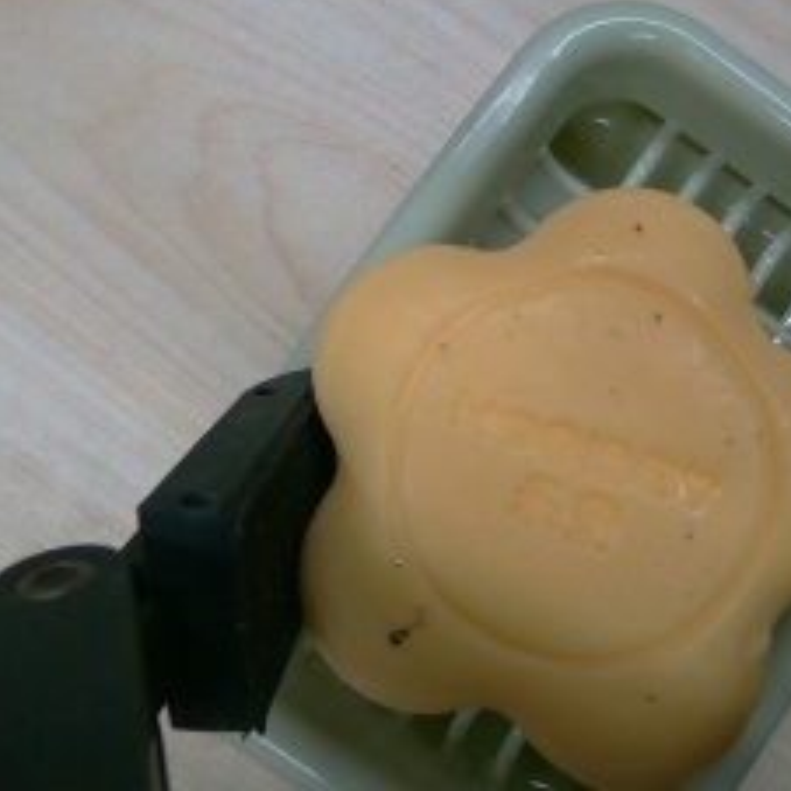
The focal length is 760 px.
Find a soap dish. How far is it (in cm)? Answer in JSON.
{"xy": [628, 103], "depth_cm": 12.5}
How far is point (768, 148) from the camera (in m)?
0.118
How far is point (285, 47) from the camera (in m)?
0.141
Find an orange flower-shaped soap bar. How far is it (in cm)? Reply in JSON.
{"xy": [607, 491], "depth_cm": 7.1}
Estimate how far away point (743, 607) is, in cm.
7.1
